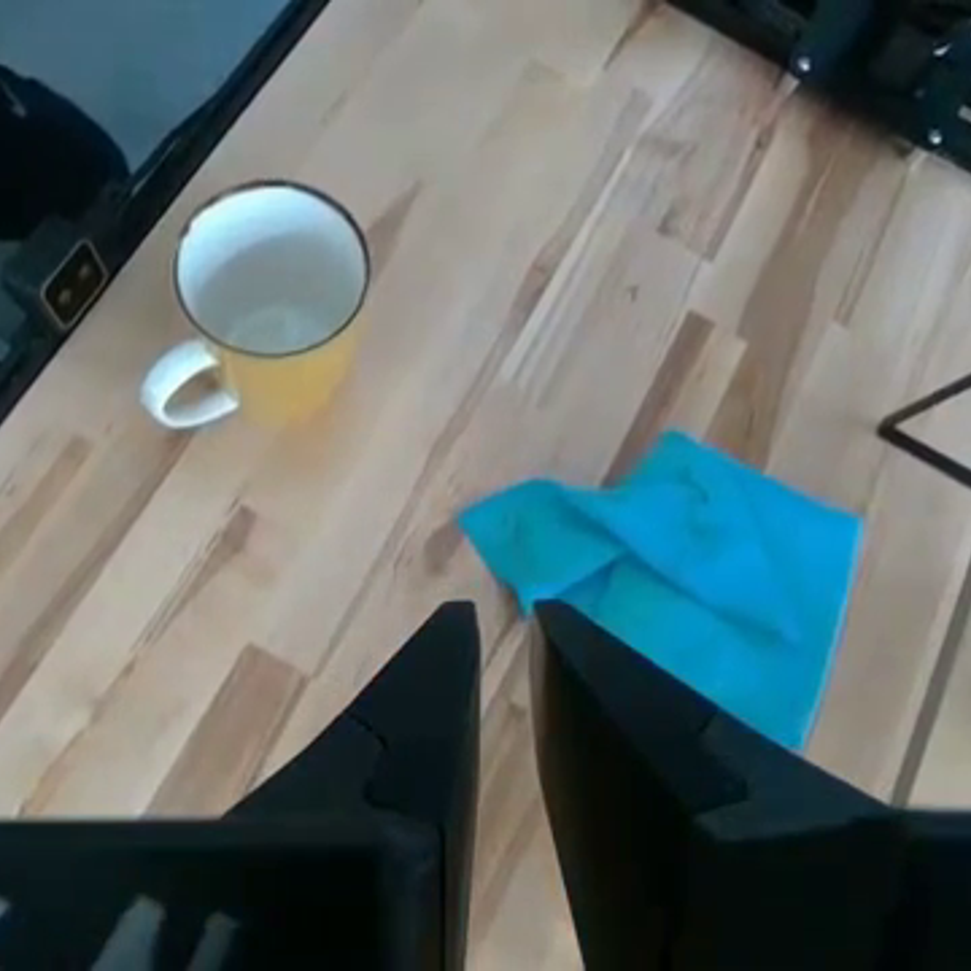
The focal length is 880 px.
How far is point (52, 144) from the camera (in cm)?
92.5
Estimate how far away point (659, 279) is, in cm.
58.3
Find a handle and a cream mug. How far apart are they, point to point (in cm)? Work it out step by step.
Handle: at (190, 360), depth ≈ 40.7 cm
Cream mug: at (273, 271), depth ≈ 45.4 cm
Offset across the image ≈ 6.1 cm
Depth offset = 45.4 − 40.7 = 4.7 cm
Total distance = √(offset across the image² + depth offset²) = √(6.1² + 4.7²) = 7.7 cm
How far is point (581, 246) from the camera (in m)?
0.581
